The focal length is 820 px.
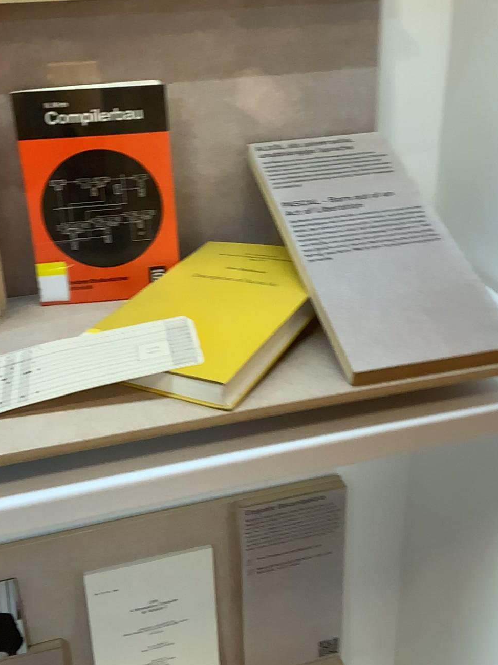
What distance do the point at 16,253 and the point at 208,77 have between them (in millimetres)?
257

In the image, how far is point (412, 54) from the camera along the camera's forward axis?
2.91 feet

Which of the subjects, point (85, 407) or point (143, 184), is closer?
point (85, 407)

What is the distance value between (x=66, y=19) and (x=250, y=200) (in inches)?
10.2

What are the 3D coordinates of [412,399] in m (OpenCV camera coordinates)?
(0.14, 0.06, 0.69)

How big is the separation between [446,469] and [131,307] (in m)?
0.51

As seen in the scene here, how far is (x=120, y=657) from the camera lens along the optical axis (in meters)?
1.12

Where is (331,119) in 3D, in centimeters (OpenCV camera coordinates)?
(9, -23, 86)

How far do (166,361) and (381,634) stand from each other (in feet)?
2.84

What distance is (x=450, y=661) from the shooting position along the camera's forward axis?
1128 mm

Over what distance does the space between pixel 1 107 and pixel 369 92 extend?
383 millimetres

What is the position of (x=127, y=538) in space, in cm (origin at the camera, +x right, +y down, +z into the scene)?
(-16, 27, 107)

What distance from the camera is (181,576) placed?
3.61 feet

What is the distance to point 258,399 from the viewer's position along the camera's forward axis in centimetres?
64

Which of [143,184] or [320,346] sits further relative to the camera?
[143,184]

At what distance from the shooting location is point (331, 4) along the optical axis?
785 mm

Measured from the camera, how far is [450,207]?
3.07 feet

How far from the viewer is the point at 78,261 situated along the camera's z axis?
31.4 inches

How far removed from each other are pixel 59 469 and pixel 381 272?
1.04 ft

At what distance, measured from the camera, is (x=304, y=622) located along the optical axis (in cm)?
120
